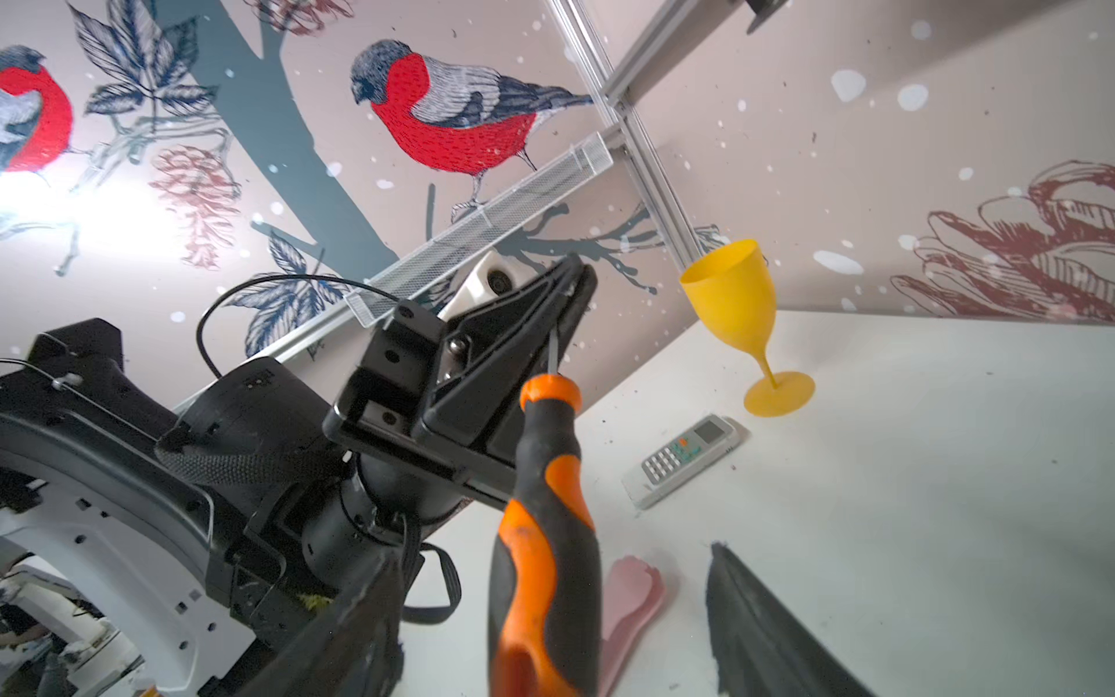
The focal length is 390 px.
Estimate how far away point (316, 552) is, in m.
0.20
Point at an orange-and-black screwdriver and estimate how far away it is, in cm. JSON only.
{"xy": [543, 513], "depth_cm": 9.2}
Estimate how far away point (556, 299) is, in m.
0.15
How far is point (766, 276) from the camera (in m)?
0.39
